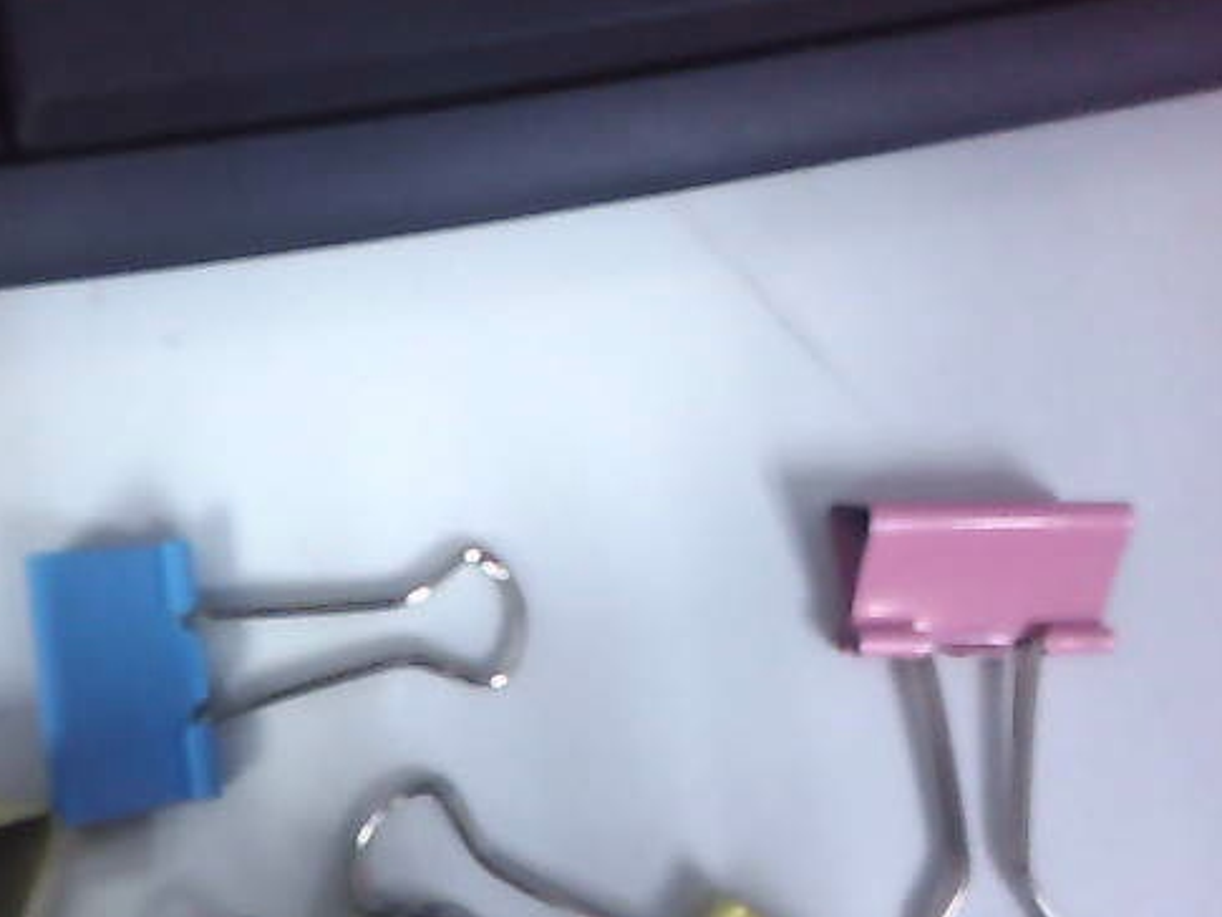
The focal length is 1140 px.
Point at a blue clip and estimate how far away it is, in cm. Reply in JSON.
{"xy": [122, 666], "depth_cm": 10.9}
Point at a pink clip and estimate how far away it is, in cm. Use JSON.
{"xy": [946, 578], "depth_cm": 11.3}
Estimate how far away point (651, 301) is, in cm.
12.3
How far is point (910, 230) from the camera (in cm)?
12.6
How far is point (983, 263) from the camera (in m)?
0.125
